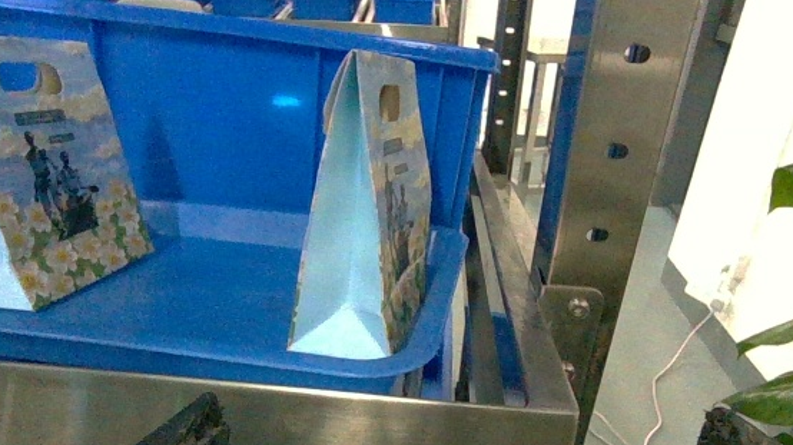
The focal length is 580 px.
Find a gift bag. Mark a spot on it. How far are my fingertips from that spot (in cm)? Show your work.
Where the fingertips would meet: pixel (464, 413), depth ~ 10.1 cm
Gift bag: pixel (43, 221), depth ~ 34.5 cm
Forward = object depth - fingertip depth = 34.5 - 10.1 = 24.4 cm
Right of the fingertips ~ -23.2 cm
Down from the fingertips ~ -6.0 cm
Distance = sqrt(forward**2 + right**2 + down**2) = sqrt(24.4**2 + (-23.2)**2 + (-6.0)**2) = 34.2 cm
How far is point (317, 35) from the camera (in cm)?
44.5
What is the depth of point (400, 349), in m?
0.301
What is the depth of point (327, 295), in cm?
29.8
